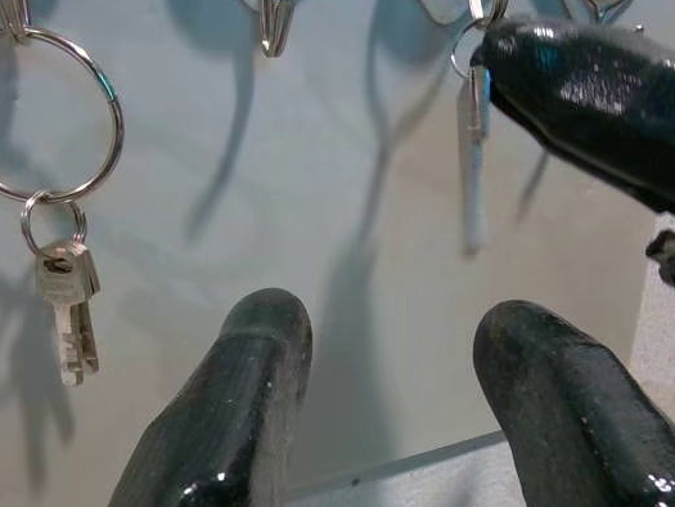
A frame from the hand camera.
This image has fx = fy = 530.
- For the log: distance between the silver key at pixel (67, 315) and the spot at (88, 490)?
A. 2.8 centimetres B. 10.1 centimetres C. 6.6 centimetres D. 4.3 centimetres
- C
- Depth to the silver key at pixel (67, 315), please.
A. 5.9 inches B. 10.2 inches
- A
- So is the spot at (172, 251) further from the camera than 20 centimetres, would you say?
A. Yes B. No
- B
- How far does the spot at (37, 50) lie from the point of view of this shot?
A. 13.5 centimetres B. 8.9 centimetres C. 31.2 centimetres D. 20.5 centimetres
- A
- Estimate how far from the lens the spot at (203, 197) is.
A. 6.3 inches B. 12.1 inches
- A
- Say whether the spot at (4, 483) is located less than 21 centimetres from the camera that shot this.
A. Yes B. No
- A
